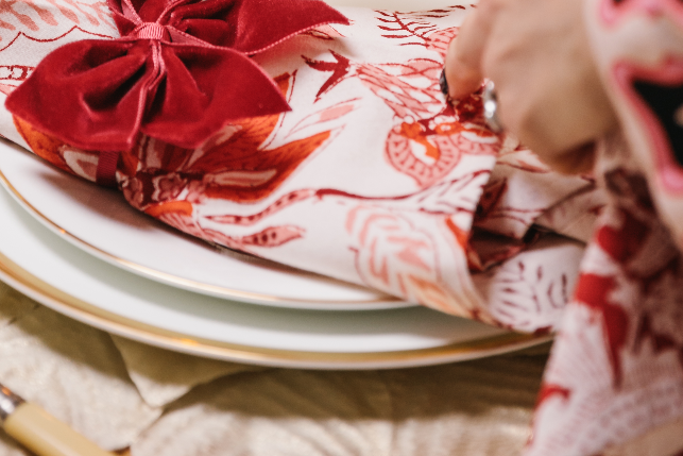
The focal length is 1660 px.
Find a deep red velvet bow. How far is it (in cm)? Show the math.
Pixel: (163, 48)
Opposite edges: (13, 114), (323, 2)
Apparent span = sqrt((323 - 13)^2 + (114 - 2)^2) = 330 px
Physical span: about 12.0 cm
Depth = focal length * physical span / apparent span = 1660 * 12.0 / 330 = 60.4 cm
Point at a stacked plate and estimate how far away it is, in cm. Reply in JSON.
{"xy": [178, 267], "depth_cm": 56.3}
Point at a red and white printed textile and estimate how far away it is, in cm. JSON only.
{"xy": [296, 162], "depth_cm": 59.0}
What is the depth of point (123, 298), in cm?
56.5
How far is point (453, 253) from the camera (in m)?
0.536
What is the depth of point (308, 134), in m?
0.599
